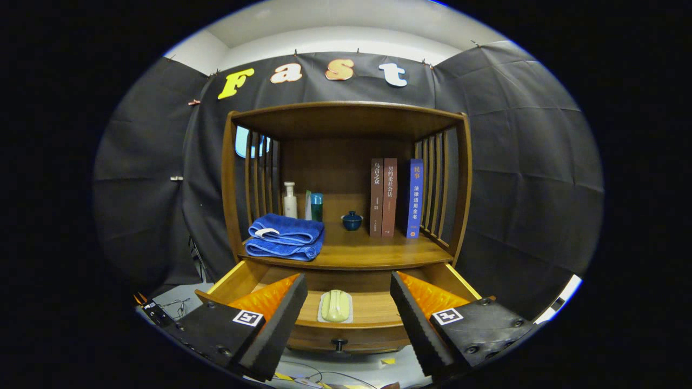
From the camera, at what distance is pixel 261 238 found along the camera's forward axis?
37.2 centimetres

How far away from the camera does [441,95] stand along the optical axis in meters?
0.921

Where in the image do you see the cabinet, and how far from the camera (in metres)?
[346,178], 0.682 metres

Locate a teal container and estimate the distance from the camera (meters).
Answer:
[317, 206], 0.567 meters

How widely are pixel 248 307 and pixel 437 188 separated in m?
0.527

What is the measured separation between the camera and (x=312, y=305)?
33.5 centimetres

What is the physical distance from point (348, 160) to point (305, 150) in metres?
0.181

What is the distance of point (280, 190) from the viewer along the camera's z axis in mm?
662

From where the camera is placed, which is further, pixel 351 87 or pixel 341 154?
pixel 351 87

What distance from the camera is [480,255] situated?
0.752 m

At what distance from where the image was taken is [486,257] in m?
0.704

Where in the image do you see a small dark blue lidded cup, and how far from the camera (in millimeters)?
[352, 220], 585 millimeters

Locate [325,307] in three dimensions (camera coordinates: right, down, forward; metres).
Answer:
(-0.054, 0.260, 0.314)

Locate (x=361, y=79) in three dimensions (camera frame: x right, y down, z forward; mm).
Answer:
(75, -928, 901)

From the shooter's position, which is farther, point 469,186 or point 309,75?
point 309,75

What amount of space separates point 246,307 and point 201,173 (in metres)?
1.328

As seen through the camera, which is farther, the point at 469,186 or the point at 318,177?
the point at 318,177

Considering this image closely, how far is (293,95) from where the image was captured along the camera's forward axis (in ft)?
2.937

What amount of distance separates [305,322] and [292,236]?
0.254 m

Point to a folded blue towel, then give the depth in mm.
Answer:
(287, 237), 397 mm

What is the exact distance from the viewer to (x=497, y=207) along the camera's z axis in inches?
26.30

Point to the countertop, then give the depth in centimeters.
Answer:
(373, 249), 44.4 centimeters

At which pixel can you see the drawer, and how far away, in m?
(373, 330), 0.170 m
